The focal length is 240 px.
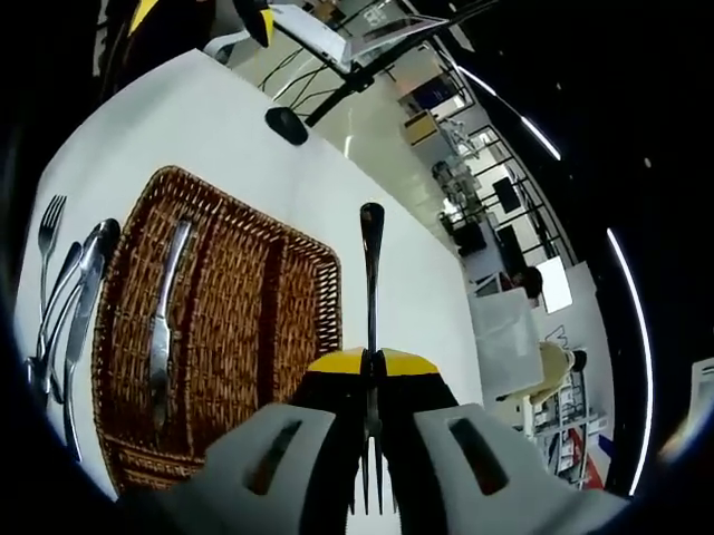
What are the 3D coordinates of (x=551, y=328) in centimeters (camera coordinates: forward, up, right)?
(302.3, -137.5, 317.9)

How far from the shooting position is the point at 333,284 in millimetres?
302

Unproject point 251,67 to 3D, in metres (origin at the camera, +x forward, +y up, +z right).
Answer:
(1.518, 1.712, -1.100)

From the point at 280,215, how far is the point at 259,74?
7.332 feet

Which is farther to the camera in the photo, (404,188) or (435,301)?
(404,188)

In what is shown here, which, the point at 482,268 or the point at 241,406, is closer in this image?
the point at 241,406

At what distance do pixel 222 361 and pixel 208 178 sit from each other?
22.2 centimetres

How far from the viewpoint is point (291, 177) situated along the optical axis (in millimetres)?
375

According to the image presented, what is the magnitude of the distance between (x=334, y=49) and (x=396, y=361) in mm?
605

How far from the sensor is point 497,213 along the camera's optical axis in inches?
179.90

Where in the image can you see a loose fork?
[46,240]

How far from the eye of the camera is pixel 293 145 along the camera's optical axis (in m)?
0.412

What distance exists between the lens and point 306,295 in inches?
11.95

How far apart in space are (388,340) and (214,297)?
1.003 feet

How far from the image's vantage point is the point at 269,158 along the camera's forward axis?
347mm

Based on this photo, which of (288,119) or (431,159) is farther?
(431,159)

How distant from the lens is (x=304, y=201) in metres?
0.378

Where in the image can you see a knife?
[164,323]

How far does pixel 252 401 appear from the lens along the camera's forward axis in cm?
18.3
